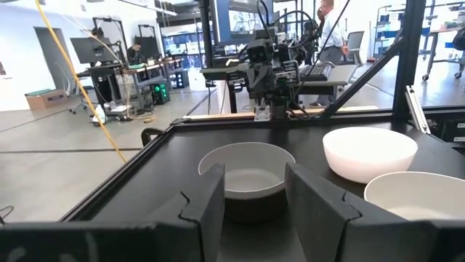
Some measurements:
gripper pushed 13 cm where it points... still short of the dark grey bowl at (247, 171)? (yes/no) yes
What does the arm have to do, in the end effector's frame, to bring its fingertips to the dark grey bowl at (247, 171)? right 1.4 cm, then down 17.3 cm, then forward 31.3 cm
